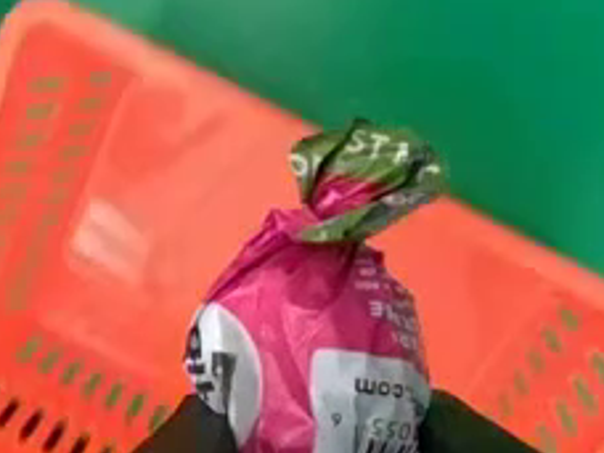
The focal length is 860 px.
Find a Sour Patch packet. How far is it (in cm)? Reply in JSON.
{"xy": [305, 356], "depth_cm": 9.0}
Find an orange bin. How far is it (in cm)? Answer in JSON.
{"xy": [123, 173], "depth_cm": 24.0}
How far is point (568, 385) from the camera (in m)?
0.215
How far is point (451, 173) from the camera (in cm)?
22.3
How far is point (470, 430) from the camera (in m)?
0.090
